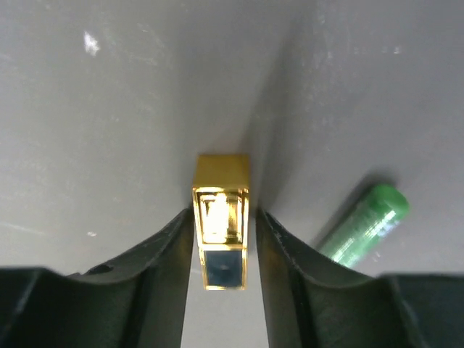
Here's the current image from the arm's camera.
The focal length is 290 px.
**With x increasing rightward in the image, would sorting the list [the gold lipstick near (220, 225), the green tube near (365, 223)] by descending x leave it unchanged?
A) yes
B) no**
B) no

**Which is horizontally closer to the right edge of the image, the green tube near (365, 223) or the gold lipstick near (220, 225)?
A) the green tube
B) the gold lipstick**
A) the green tube

